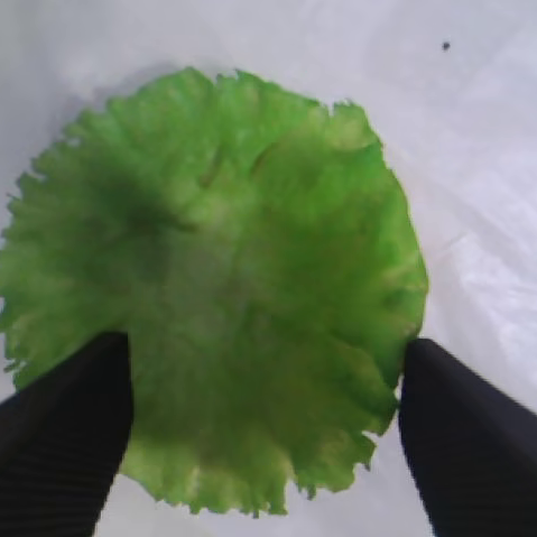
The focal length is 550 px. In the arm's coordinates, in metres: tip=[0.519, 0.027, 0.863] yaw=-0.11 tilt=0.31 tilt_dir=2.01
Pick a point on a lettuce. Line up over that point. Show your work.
Lettuce: at (220, 220)
Spot straight below the gripper: (284, 339)
Gap right in the image ≈ -0.018 m
Gap up in the image ≈ 0.031 m
Image right, in the arm's axes = (cos(yaw), sin(yaw)) = (cos(-0.11), sin(-0.11)) = (0.994, -0.110)
Image up, in the arm's axes = (-sin(yaw), cos(yaw)) = (0.110, 0.994)
Move = gap right · image right + gap up · image up = -0.018 · (0.994, -0.110) + 0.031 · (0.110, 0.994) = (-0.014, 0.033) m
New position = tip + move = (0.519, 0.027) + (-0.014, 0.033) = (0.505, 0.060) m
Distance to move = √((-0.014)² + 0.033²) = 0.036 m
Lined up already (within 0.02 m)? 0.036 ≥ 0.02, so no
